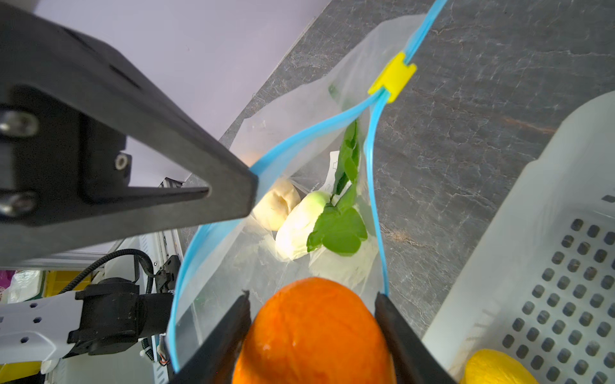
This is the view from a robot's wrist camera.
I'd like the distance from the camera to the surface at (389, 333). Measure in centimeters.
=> 7.6
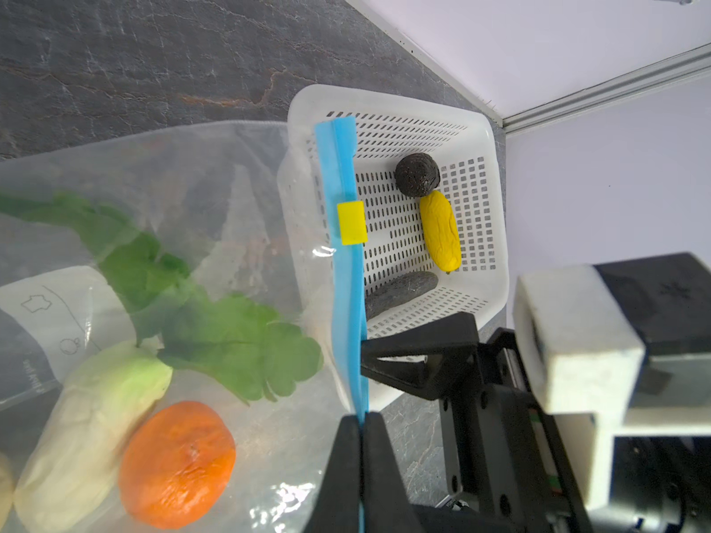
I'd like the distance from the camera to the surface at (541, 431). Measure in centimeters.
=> 12.9
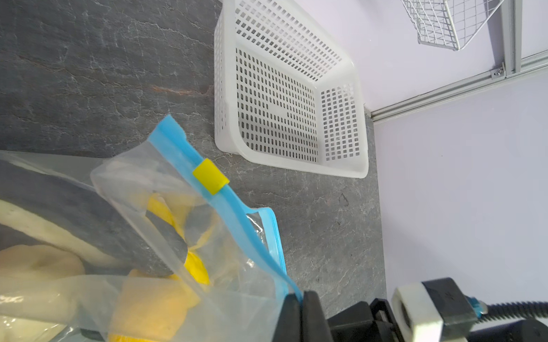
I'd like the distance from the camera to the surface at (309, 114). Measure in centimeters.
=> 54.5
